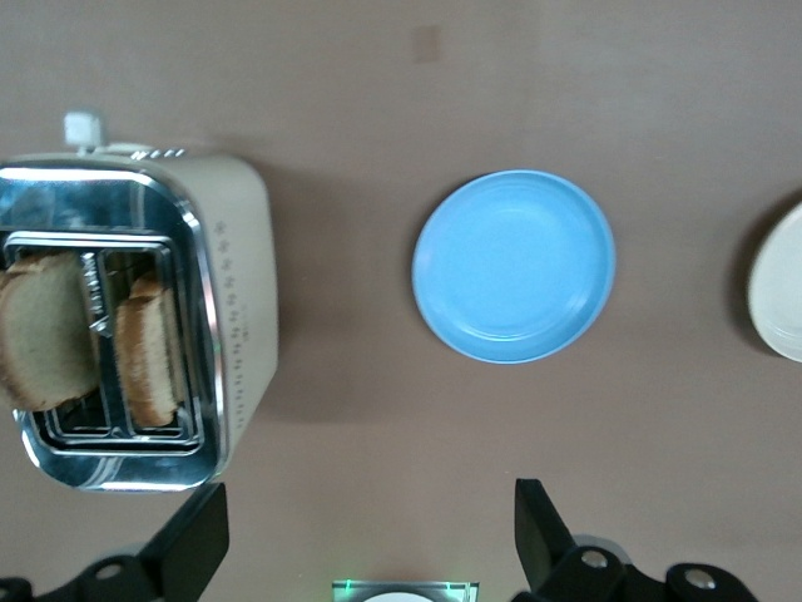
Of the bread located at (48, 366) and the toaster located at (177, 216), the object with the larger distance to the gripper's fingertips is the bread.
If the robot picked up the bread located at (48, 366), it would carry it to the blue plate located at (514, 264) by moving it to the right in the frame.
For the bread located at (48, 366) versus the blue plate located at (514, 264) in the camera frame, the vertical direction is down.
the depth move for the toaster located at (177, 216) to reach the blue plate located at (514, 264), relative to the camera, is farther
